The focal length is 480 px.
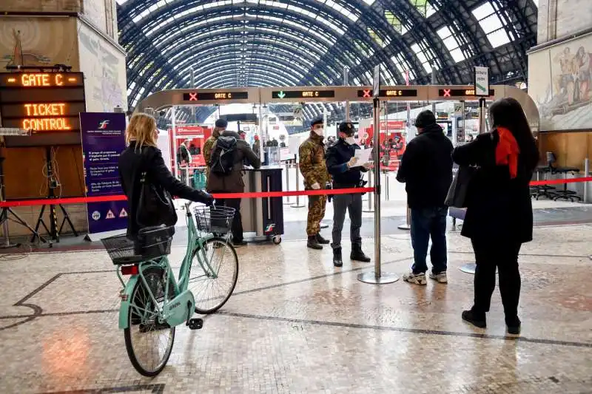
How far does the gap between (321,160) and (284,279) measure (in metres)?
1.84

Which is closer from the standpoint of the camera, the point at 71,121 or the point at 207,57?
the point at 71,121

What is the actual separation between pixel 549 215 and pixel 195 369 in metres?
8.00

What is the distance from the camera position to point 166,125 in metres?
13.5

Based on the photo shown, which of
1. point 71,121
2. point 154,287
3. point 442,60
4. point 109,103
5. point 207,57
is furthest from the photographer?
point 207,57

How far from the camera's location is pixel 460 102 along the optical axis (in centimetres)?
1188

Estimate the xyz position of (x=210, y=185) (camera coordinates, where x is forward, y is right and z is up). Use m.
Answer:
(6.71, -1.18, 0.15)

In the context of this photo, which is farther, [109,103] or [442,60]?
[442,60]

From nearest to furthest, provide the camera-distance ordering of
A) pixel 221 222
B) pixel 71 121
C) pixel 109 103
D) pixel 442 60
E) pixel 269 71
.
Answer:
pixel 221 222 < pixel 71 121 < pixel 109 103 < pixel 442 60 < pixel 269 71

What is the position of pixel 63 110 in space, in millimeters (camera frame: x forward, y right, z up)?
(7441, -3571, 1328)

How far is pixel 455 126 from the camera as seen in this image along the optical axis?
12.9 m

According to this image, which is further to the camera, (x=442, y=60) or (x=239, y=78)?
(x=239, y=78)

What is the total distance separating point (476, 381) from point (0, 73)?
752cm

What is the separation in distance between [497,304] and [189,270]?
252 cm

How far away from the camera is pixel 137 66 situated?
37188 mm

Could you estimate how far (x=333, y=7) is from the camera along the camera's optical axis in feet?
111

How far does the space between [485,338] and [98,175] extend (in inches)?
242

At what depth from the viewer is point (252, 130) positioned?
42.0 ft

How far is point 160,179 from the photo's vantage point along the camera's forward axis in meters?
3.17

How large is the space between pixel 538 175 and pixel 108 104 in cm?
1095

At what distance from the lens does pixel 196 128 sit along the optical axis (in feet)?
44.4

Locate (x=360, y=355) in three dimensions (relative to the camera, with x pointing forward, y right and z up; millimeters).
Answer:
(3100, 414, -1012)

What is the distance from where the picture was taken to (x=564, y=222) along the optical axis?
7996 millimetres
